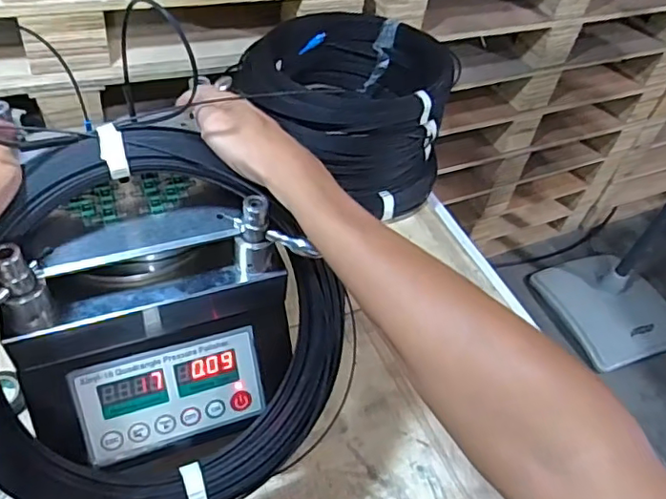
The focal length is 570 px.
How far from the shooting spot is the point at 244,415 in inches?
20.13

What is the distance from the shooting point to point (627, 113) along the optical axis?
164.1 centimetres

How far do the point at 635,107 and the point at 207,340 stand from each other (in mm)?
1564

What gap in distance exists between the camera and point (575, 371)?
28.4 centimetres

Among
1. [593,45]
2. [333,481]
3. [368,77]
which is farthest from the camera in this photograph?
[593,45]

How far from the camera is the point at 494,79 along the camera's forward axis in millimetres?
1287

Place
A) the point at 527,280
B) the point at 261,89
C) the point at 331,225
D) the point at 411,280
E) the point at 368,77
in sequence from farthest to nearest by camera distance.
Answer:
the point at 527,280 > the point at 368,77 > the point at 261,89 > the point at 331,225 > the point at 411,280

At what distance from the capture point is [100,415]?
46.3cm

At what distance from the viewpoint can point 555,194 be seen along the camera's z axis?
1.881 m

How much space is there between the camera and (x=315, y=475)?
23.64 inches

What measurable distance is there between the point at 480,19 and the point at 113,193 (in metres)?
0.951

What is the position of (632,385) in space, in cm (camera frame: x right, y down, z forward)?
(87.0, 39.7, 169.0)

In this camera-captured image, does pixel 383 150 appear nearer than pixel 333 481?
No

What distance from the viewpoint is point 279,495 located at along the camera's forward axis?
0.583 metres

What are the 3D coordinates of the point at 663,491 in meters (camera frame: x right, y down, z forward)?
(0.145, 0.106, 0.255)

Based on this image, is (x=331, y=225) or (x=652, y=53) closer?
(x=331, y=225)

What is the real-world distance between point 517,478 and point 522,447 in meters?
0.017

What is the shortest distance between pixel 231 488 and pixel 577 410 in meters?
0.304

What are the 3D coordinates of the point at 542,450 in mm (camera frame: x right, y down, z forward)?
(99, 95, 274)

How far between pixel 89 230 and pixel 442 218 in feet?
1.946

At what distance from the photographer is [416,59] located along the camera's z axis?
34.45 inches

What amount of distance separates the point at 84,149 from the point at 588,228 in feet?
6.588

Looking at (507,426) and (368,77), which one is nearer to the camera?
(507,426)
